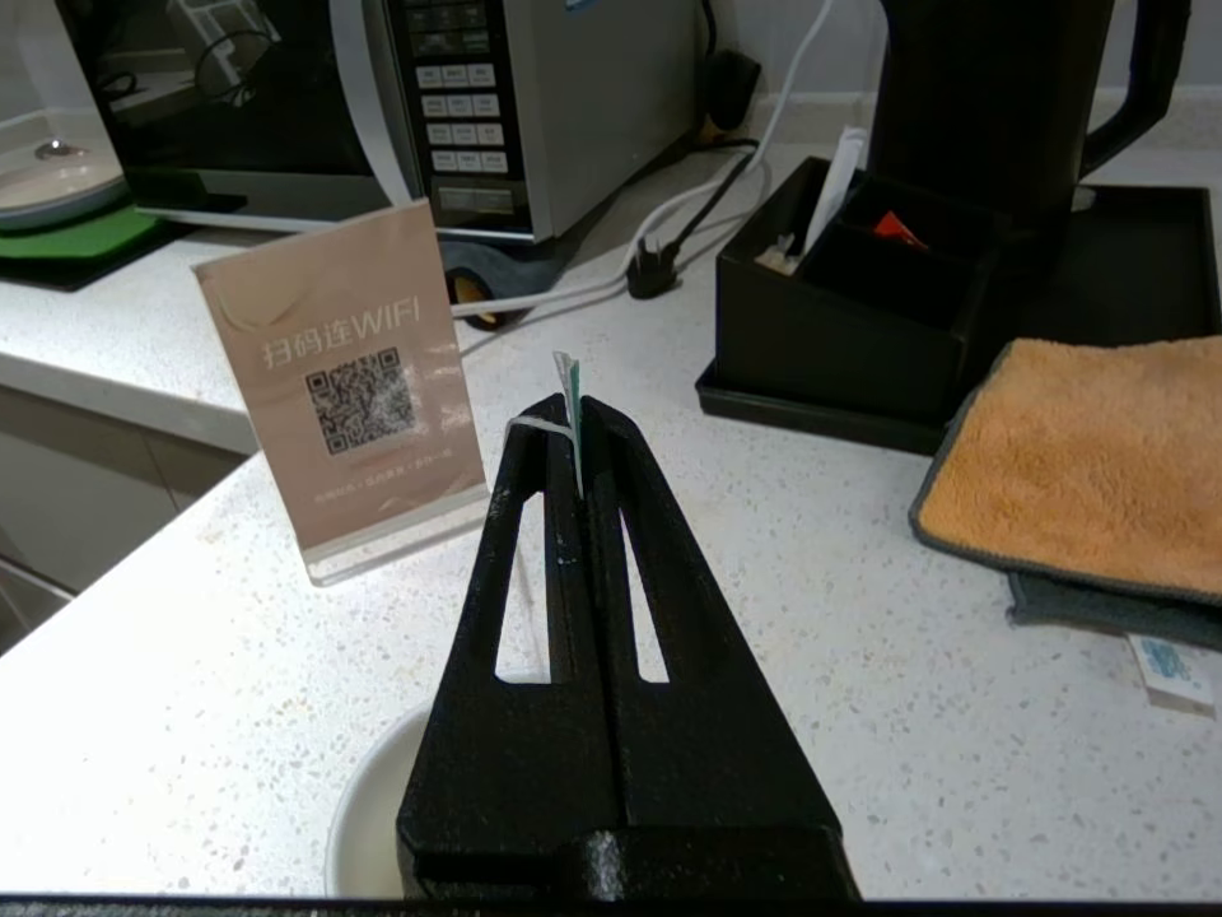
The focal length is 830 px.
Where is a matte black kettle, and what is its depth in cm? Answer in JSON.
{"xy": [984, 138], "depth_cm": 48.9}
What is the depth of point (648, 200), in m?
0.734
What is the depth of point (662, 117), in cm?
75.1
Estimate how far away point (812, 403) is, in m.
0.427
